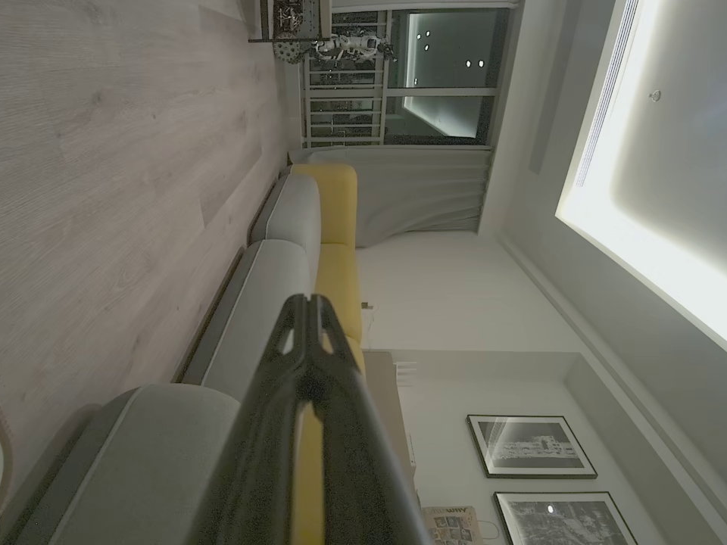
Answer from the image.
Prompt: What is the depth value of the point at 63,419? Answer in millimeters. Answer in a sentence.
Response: The range from the camera to the point at 63,419 is 604 millimeters.

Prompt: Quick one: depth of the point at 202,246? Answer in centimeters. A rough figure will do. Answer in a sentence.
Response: The distance between the lens and the point at 202,246 is 129 centimeters.

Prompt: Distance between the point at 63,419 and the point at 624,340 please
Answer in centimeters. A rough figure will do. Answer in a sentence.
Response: The actual distance between the point at 63,419 and the point at 624,340 is close to 322 centimeters.

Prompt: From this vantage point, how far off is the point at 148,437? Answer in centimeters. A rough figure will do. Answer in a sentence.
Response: The estimated depth of the point at 148,437 from the camera is 58 centimeters.

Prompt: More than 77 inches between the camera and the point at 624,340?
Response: yep

